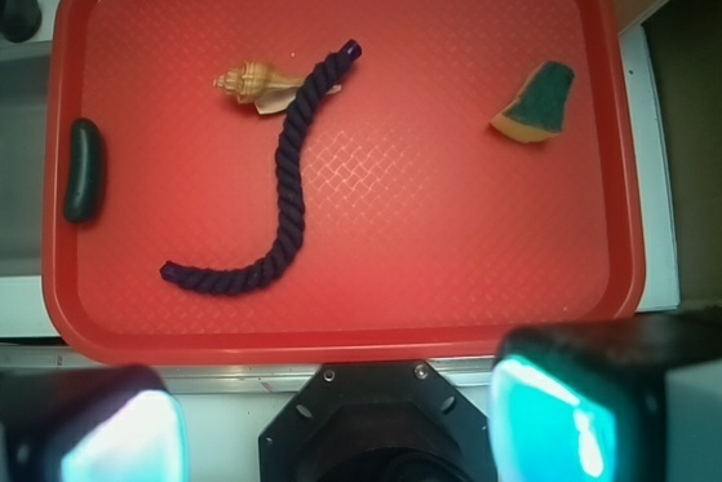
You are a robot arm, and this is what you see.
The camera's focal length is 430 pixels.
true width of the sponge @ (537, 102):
4.0 cm.
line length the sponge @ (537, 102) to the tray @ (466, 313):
15.4 cm.
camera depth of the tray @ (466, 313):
29.1 cm.
